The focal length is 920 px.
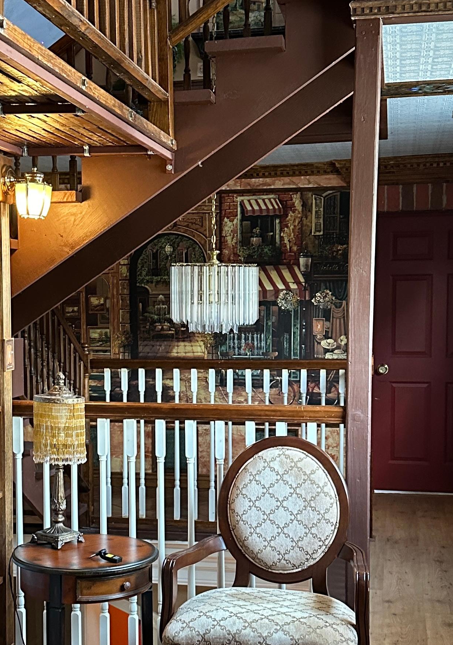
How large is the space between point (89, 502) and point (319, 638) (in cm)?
361

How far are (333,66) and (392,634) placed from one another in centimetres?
257

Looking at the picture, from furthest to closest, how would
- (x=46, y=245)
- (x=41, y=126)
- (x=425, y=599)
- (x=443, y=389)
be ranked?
(x=443, y=389)
(x=425, y=599)
(x=46, y=245)
(x=41, y=126)

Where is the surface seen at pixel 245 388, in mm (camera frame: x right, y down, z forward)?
(122, 432, 5996)

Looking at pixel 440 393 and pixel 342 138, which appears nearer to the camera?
pixel 342 138

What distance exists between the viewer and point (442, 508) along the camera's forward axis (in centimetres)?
683

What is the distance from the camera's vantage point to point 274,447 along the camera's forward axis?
11.3ft

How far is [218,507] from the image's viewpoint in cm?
347

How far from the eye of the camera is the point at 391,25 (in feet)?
11.4

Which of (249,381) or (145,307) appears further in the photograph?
(145,307)

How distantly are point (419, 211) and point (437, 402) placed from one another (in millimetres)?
1492

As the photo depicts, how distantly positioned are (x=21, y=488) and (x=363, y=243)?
1666 millimetres

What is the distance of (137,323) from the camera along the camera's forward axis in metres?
7.65

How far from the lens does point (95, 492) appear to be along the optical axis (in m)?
6.67

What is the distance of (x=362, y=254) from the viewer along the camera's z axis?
138 inches

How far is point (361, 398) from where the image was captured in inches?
136

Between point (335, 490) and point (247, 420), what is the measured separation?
0.48 metres

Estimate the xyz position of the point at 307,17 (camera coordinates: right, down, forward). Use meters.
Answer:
(0.31, -1.18, 3.59)

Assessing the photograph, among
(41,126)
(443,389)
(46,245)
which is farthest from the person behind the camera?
(443,389)

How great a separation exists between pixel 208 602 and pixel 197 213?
4746 millimetres

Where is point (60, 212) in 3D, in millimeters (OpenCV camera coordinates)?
(-726, -477, 3997)

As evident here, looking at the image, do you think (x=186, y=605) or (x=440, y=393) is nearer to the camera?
(x=186, y=605)

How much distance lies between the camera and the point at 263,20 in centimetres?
413
